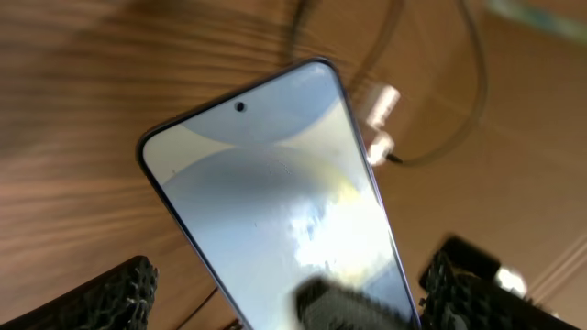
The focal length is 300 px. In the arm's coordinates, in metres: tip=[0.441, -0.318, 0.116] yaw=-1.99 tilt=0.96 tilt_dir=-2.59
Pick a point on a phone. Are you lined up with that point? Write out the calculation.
Phone: at (282, 229)
Where the gripper would land if it went straight down: (219, 207)
Gap right in the image: about 0.014 m
Gap up in the image: about -0.016 m
Image right, in the arm's axes = (cos(yaw), sin(yaw)) = (cos(-1.99), sin(-1.99)) = (-0.407, -0.913)
Image up, in the arm's axes = (-sin(yaw), cos(yaw)) = (0.913, -0.407)
Move = gap right * image right + gap up * image up = 0.014 * (-0.407, -0.913) + (-0.016) * (0.913, -0.407) = (-0.020, -0.006) m
New position = tip + move = (0.441, -0.318) + (-0.020, -0.006) = (0.421, -0.324) m
Length of the move = sqrt((-0.020)^2 + (-0.006)^2) = 0.021 m
Lined up (within 0.02 m)? 0.021 >= 0.02, so no
